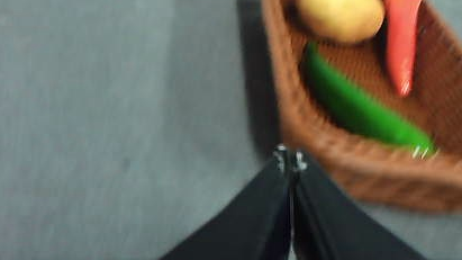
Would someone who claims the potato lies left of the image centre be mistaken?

Yes

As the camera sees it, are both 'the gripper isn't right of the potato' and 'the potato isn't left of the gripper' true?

Yes

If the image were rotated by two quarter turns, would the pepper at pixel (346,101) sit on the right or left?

Left

